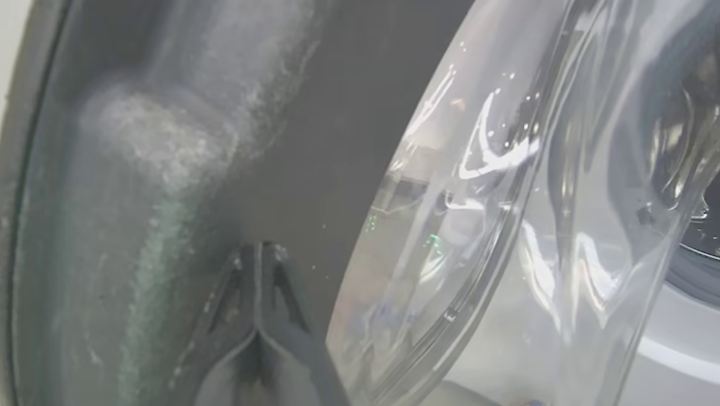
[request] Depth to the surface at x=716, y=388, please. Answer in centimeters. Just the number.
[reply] 56.1
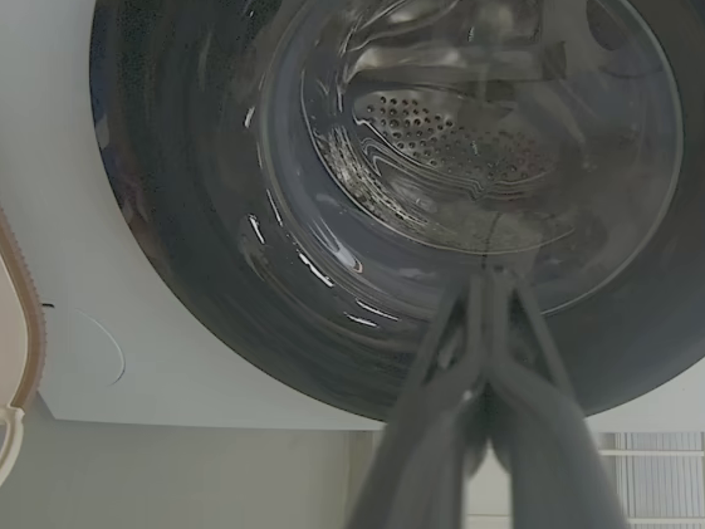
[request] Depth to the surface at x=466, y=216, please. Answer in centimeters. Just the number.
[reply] 52.2
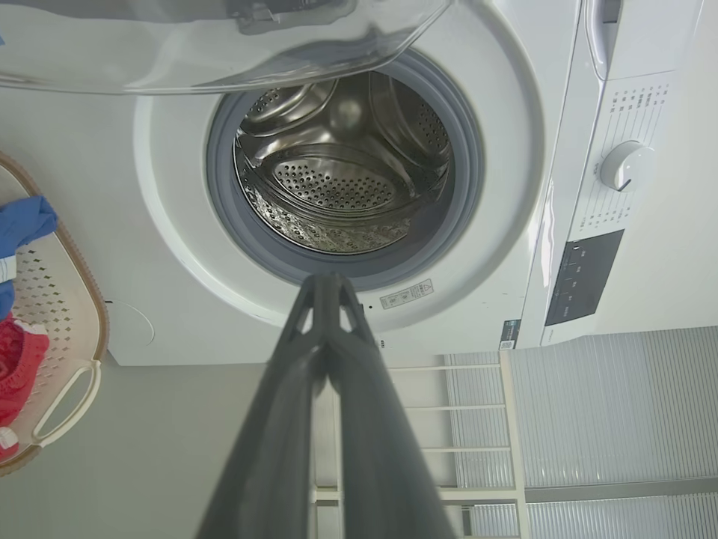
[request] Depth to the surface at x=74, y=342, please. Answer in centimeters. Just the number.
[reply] 47.0
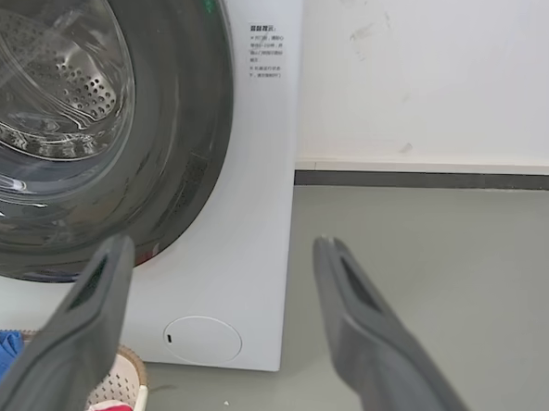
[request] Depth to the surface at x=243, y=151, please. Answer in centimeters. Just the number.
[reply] 47.4
